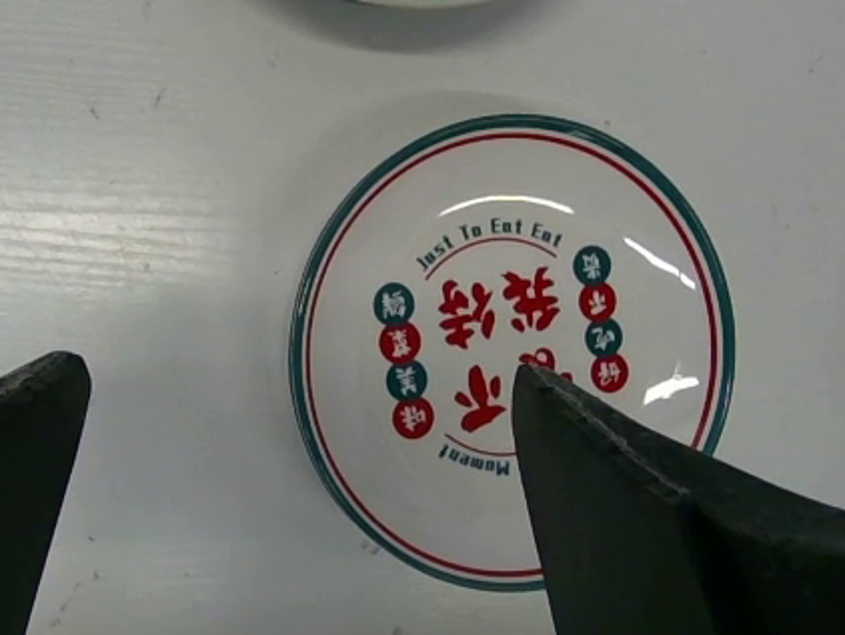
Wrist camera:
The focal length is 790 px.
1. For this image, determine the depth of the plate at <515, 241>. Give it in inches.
13.7 inches, roughly.
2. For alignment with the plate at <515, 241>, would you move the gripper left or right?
Pretty sure it's right.
